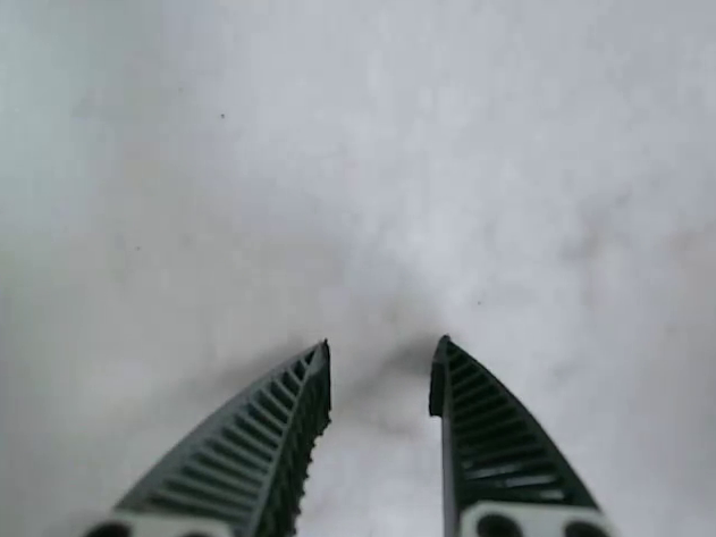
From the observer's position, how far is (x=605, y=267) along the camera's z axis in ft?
0.41

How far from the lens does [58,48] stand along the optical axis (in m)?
0.13

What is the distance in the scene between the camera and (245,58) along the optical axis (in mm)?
129

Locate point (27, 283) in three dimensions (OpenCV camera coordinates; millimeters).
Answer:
(-87, 4, 136)

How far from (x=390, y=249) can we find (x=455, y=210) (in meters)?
0.02

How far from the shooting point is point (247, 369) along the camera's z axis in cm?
13.2

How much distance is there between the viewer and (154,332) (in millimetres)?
134

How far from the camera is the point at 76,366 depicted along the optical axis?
13.6 cm

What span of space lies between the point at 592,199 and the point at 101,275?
0.12 m

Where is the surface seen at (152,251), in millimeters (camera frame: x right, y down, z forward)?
(-53, -4, 133)

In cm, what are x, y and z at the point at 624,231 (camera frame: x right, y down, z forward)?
(6.4, -0.9, 12.4)

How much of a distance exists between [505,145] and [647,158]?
1.31 inches

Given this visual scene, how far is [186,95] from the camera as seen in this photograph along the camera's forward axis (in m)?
0.13

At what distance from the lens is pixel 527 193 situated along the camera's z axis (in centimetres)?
12.5

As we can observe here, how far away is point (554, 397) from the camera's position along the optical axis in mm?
126

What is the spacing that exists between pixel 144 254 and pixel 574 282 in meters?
0.11

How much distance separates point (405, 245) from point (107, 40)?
0.09 meters

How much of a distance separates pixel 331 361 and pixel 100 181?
7.6cm
